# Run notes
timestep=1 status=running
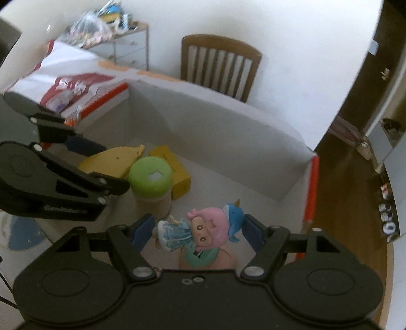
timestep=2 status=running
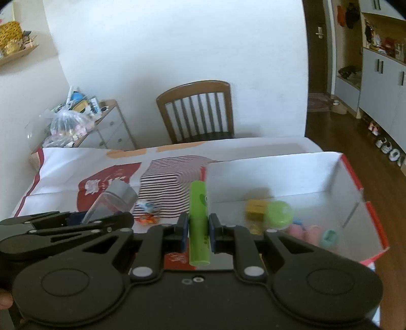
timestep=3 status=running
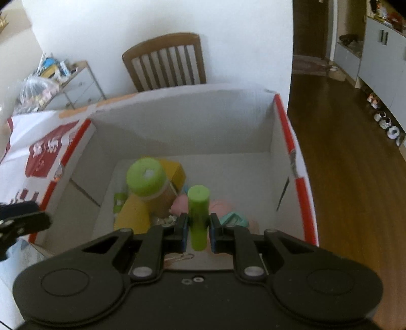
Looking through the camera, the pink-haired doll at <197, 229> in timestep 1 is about 0.127 metres away.
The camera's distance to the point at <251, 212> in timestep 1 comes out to 0.256 metres.
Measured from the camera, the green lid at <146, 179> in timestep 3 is 0.190 metres away.
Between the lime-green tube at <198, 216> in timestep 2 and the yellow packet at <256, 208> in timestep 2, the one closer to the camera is the lime-green tube.
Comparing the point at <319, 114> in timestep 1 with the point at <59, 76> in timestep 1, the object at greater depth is the point at <319, 114> in timestep 1.
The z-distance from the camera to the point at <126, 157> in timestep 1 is 0.205 metres.
